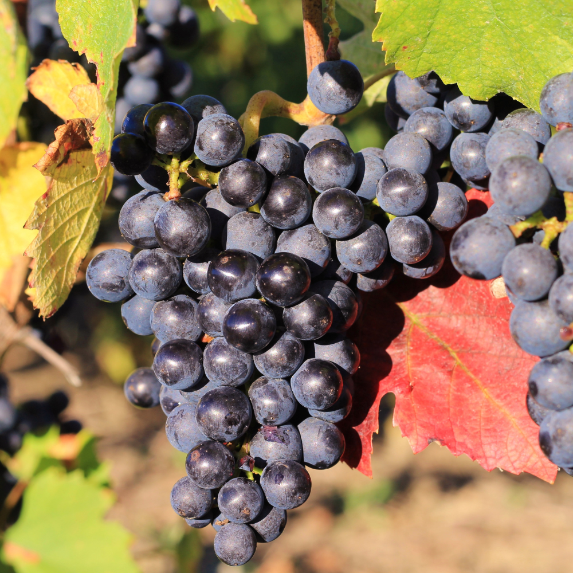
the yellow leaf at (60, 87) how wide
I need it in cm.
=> Roughly 1.6 cm.
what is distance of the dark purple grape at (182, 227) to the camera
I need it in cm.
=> Roughly 20.0 cm.
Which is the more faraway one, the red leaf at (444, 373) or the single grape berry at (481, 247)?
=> The red leaf.
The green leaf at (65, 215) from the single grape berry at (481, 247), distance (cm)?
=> Roughly 11.3 cm.
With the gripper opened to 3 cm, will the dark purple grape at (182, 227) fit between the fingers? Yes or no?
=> Yes.
